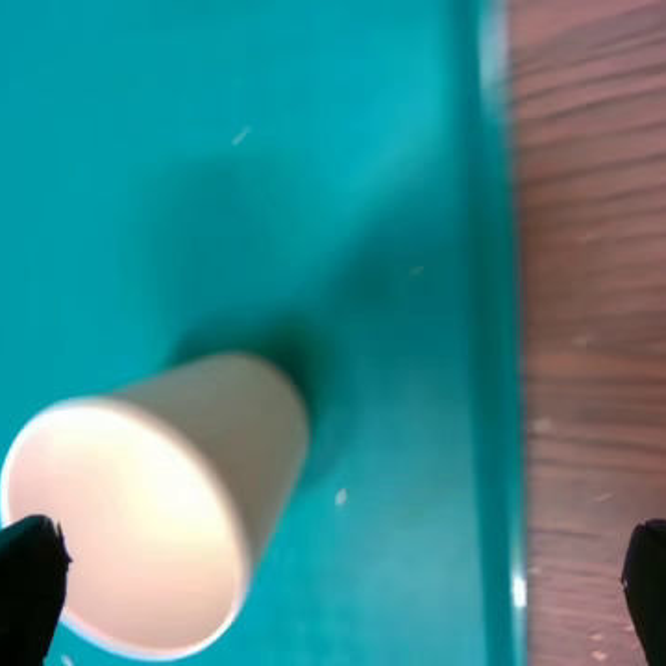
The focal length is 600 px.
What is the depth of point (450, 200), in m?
0.200
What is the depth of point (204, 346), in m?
0.239
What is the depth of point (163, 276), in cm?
23.6
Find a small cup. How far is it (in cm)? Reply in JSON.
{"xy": [124, 446], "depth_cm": 16.0}
